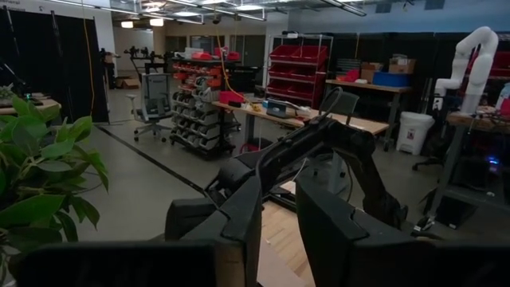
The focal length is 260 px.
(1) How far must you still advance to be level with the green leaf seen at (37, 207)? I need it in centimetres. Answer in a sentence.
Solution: To be level with the green leaf seen at (37, 207), the gripper must still advance 9 centimetres.
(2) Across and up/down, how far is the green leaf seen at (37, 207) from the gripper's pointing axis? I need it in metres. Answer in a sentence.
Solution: The alignment correction needed for the green leaf seen at (37, 207) in the tool frame is 0.20 metres to the left and 0.07 metres down.
